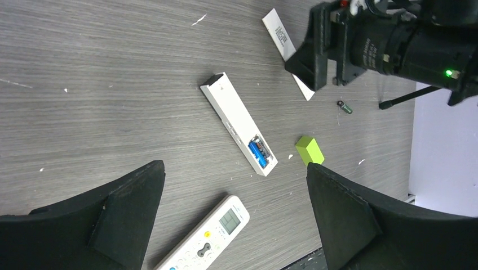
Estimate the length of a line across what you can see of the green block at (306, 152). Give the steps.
Actual size ~ 3.2 cm
Edges: (300, 156), (318, 147)
Size in the image = sqrt((318 - 300)**2 + (156 - 147)**2) = 20 px
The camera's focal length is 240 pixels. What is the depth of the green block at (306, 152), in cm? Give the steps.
Distance from the camera = focal length * actual size / size in the image = 240 * 3.2 / 20 = 38.4 cm
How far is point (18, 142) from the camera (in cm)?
20.0
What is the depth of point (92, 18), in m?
0.223
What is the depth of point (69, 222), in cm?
6.6
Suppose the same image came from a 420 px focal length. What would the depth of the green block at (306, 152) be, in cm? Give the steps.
Distance from the camera = focal length * actual size / size in the image = 420 * 3.2 / 20 = 67.2 cm
